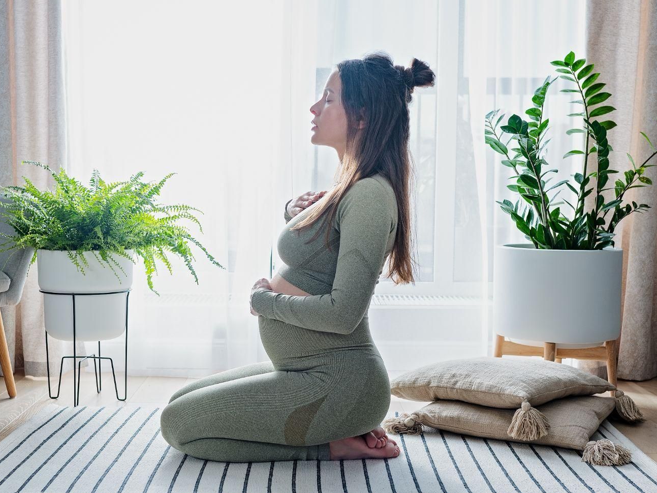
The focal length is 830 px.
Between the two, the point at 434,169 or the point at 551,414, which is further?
the point at 434,169

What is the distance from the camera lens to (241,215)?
314 centimetres

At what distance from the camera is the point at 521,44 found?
317cm

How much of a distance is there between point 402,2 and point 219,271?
123cm

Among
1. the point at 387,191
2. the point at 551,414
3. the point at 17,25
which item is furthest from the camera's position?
the point at 17,25

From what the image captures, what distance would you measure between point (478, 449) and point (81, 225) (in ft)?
4.41

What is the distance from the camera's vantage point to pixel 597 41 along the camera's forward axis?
3146 millimetres

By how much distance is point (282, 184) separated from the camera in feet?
10.4

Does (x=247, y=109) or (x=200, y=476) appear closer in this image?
(x=200, y=476)

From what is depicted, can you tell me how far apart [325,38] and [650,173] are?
131cm

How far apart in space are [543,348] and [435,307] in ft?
1.78

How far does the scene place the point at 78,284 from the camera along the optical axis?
8.30ft

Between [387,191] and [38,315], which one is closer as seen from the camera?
[387,191]

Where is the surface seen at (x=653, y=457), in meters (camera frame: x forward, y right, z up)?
(2.25, 0.87, -0.57)

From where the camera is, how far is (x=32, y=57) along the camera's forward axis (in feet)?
10.1

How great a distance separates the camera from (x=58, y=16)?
3.04 m

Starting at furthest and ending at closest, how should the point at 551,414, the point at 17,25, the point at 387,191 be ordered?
the point at 17,25
the point at 551,414
the point at 387,191

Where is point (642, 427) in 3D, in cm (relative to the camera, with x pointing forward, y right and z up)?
(256, 95, -55)

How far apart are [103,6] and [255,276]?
117 cm

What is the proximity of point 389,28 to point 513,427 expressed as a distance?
63.6 inches

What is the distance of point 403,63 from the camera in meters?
3.22

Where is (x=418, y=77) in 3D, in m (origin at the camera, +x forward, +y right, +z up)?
(2.05, 0.22, 0.41)

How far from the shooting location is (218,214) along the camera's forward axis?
3.18 meters
